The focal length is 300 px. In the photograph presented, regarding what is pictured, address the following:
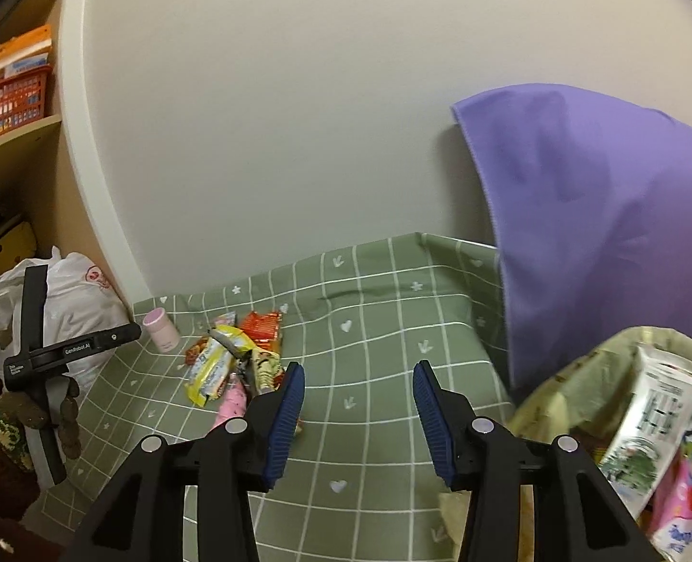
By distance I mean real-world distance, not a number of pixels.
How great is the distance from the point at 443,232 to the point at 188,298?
1.470 feet

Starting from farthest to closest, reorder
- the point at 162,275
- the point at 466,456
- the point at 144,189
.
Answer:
1. the point at 162,275
2. the point at 144,189
3. the point at 466,456

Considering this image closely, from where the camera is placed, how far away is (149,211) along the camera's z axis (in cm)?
41.9

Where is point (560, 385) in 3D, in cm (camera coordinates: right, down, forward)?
(14.1, 6.8, 14.8)

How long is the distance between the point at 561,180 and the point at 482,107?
11.4cm

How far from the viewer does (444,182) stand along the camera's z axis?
34.5cm

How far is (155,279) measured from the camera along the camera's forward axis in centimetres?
49.6

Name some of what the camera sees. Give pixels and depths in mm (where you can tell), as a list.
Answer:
- yellow-green trash bag (572, 371): 154 mm
- purple pillow (620, 212)
- white-green packet (654, 419)
- orange basket (8, 102)

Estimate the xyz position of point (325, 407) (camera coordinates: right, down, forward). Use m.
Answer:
(-0.024, 0.140, 0.308)

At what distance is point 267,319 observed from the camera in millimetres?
401

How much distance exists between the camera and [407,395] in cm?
27.9

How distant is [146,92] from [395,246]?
0.451 metres

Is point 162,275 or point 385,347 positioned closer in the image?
point 385,347

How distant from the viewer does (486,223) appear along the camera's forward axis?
13.87 inches

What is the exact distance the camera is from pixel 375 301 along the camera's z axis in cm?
36.6

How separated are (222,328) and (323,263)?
6.73 inches

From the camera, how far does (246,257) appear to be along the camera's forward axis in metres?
0.441

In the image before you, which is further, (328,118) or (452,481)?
(328,118)
